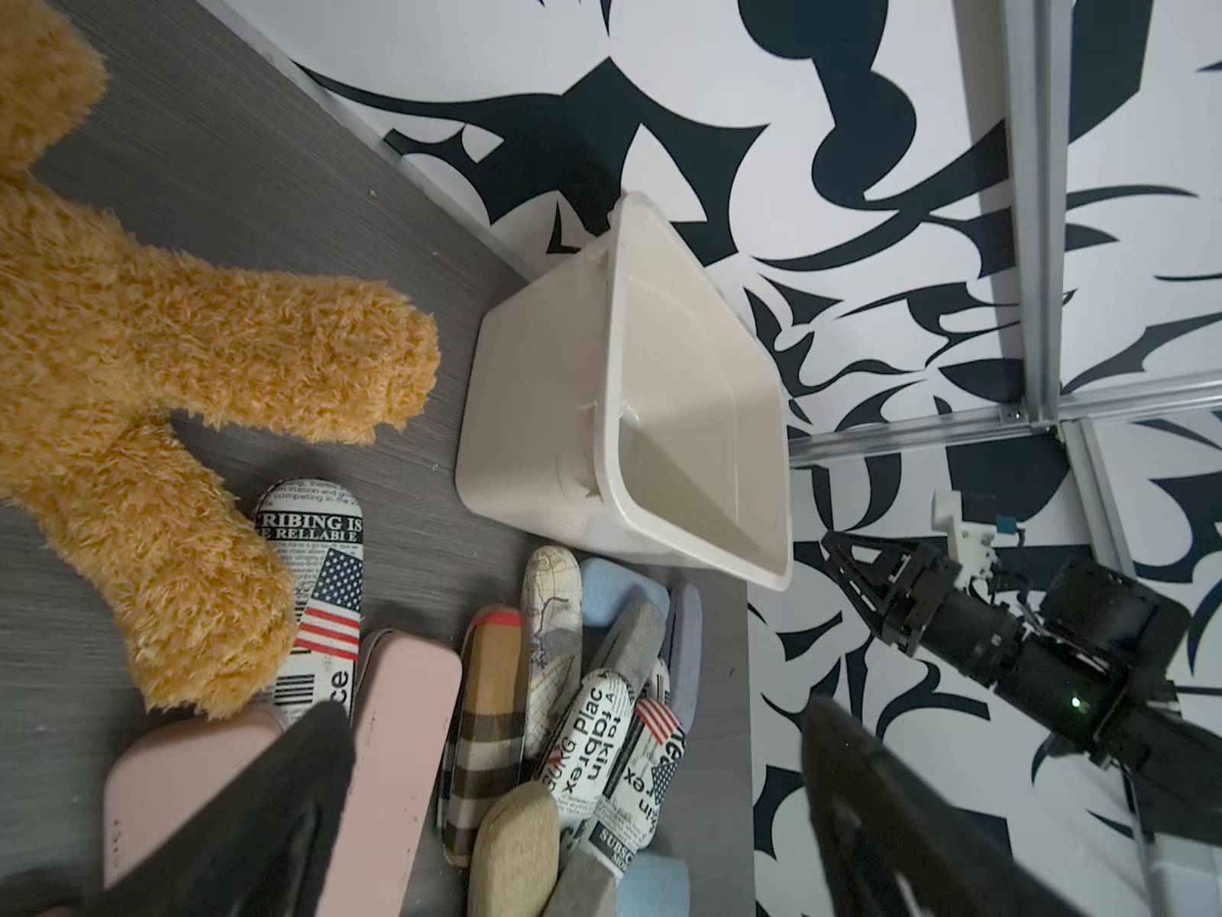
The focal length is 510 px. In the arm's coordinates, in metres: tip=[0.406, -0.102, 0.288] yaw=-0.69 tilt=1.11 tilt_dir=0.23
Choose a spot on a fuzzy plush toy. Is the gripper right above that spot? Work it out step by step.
Fuzzy plush toy: pixel (17, 338)
Spot straight below the gripper: (193, 673)
Offset right in the picture: about -0.081 m
Offset up in the picture: about 0.104 m
Picture right, in the arm's axes = (cos(yaw), sin(yaw)) = (cos(-0.69), sin(-0.69)) = (0.771, -0.637)
Picture up, in the arm's axes = (-sin(yaw), cos(yaw)) = (0.637, 0.771)
Move = offset right * picture right + offset up * picture up = -0.081 * (0.771, -0.637) + 0.104 * (0.637, 0.771) = (0.004, 0.132) m
New position = tip + move = (0.406, -0.102) + (0.004, 0.132) = (0.410, 0.030) m
Length of the move = sqrt(0.004^2 + 0.132^2) = 0.132 m
Lined up (within 0.02 m)? 0.132 >= 0.02, so no
